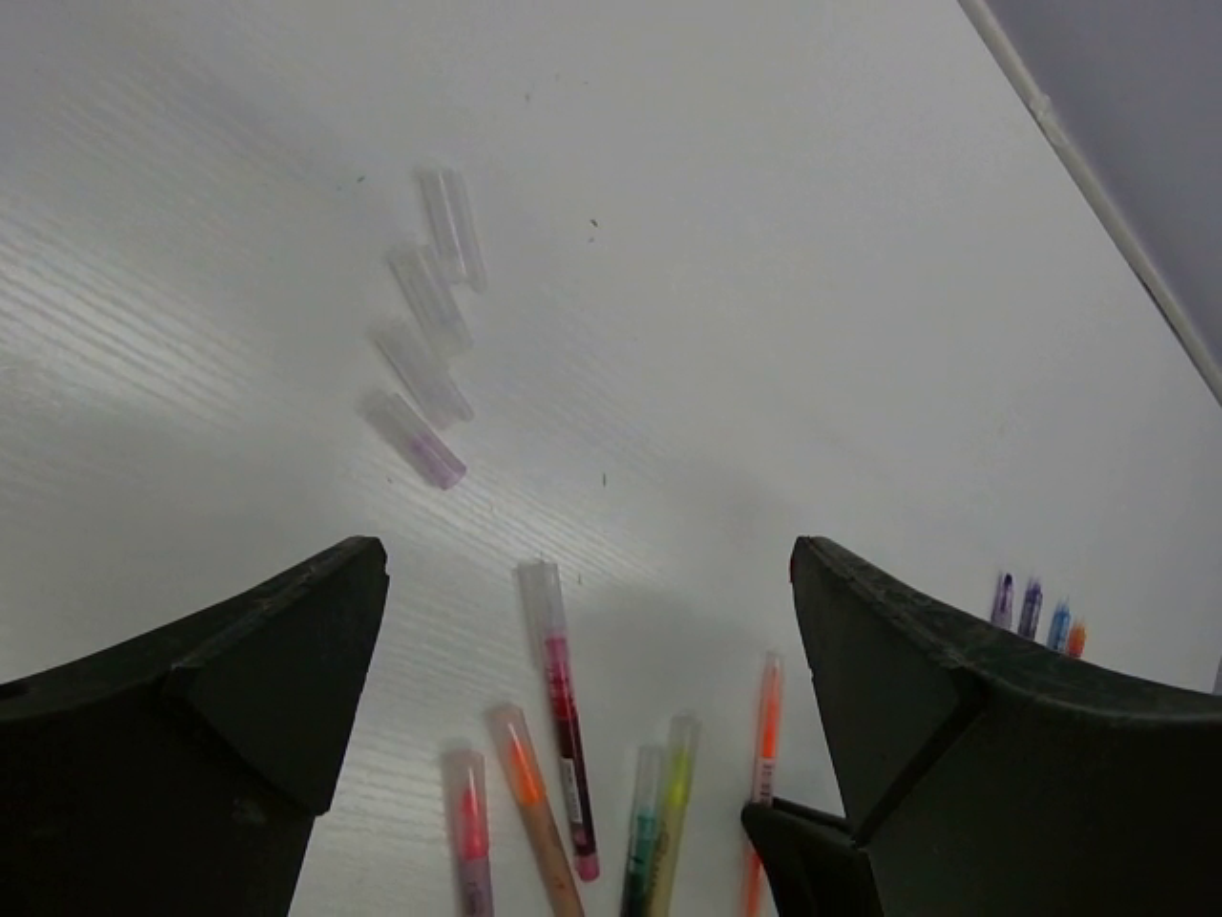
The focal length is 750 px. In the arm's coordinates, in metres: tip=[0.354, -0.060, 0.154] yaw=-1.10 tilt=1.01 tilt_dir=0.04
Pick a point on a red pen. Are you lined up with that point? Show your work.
Red pen: pixel (537, 577)
Spot straight below the gripper: (384, 513)
Gap right in the image ≈ 0.062 m
Gap up in the image ≈ -0.029 m
Image right, in the arm's axes = (cos(yaw), sin(yaw)) = (cos(-1.10), sin(-1.10)) = (0.454, -0.891)
Image up, in the arm's axes = (-sin(yaw), cos(yaw)) = (0.891, 0.454)
Move = gap right × image right + gap up × image up = 0.062 × (0.454, -0.891) + (-0.029) × (0.891, 0.454) = (0.002, -0.068) m
New position = tip + move = (0.354, -0.060) + (0.002, -0.068) = (0.356, -0.128) m
Distance to move = √(0.002² + (-0.068)²) = 0.068 m
Lined up (within 0.02 m)? 0.068 ≥ 0.02, so no
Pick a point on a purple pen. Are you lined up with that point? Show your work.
Purple pen: pixel (1003, 600)
Spot straight below the gripper: (384, 513)
Gap right in the image ≈ 0.406 m
Gap up in the image ≈ -0.076 m
Image right, in the arm's axes = (cos(yaw), sin(yaw)) = (cos(-1.10), sin(-1.10)) = (0.454, -0.891)
Image up, in the arm's axes = (-sin(yaw), cos(yaw)) = (0.891, 0.454)
Move = gap right × image right + gap up × image up = 0.406 × (0.454, -0.891) + (-0.076) × (0.891, 0.454) = (0.117, -0.396) m
New position = tip + move = (0.354, -0.060) + (0.117, -0.396) = (0.471, -0.456) m
Distance to move = √(0.117² + (-0.396)²) = 0.413 m
Lined up (within 0.02 m)? 0.413 ≥ 0.02, so no
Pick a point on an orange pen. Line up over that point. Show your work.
Orange pen: pixel (774, 667)
Spot straight below the gripper: (384, 513)
Gap right in the image ≈ 0.196 m
Gap up in the image ≈ -0.087 m
Image right, in the arm's axes = (cos(yaw), sin(yaw)) = (cos(-1.10), sin(-1.10)) = (0.454, -0.891)
Image up, in the arm's axes = (-sin(yaw), cos(yaw)) = (0.891, 0.454)
Move = gap right × image right + gap up × image up = 0.196 × (0.454, -0.891) + (-0.087) × (0.891, 0.454) = (0.011, -0.214) m
New position = tip + move = (0.354, -0.060) + (0.011, -0.214) = (0.365, -0.274) m
Distance to move = √(0.011² + (-0.214)²) = 0.214 m
Lined up already (within 0.02 m)? 0.214 ≥ 0.02, so no
